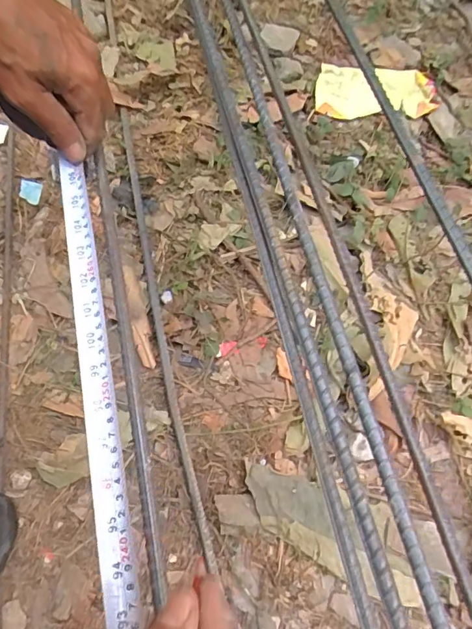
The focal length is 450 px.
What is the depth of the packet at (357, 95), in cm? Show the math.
Edges: (314, 95), (438, 103)
Physical size ≈ 19.1 cm
Size in the image = √((438 - 314)² + (103 - 95)²) = 124 px
Distance = focal length · physical size / size in the image = 450 · 19.1 / 124 = 69.3 cm
